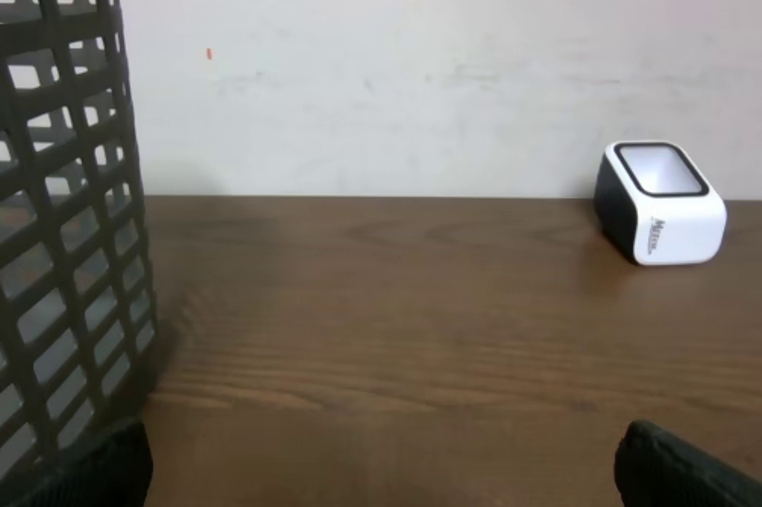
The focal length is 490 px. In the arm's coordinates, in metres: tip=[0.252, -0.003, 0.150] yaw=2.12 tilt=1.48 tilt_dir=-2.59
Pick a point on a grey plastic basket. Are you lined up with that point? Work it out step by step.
Grey plastic basket: at (24, 324)
Going straight down, the gripper lands: below the image
Error right in the image ≈ -0.147 m
Error up in the image ≈ 0.097 m
Image right, in the arm's axes = (cos(yaw), sin(yaw)) = (cos(2.12), sin(2.12)) = (-0.522, 0.853)
Image up, in the arm's axes = (-sin(yaw), cos(yaw)) = (-0.853, -0.522)
Move = error right · image right + error up · image up = -0.147 · (-0.522, 0.853) + 0.097 · (-0.853, -0.522) = (-0.006, -0.176) m
New position = tip + move = (0.252, -0.003) + (-0.006, -0.176) = (0.246, -0.179) m
Length of the move = √((-0.006)² + (-0.176)²) = 0.176 m
Lined up (within 0.02 m)? 0.176 ≥ 0.02, so no
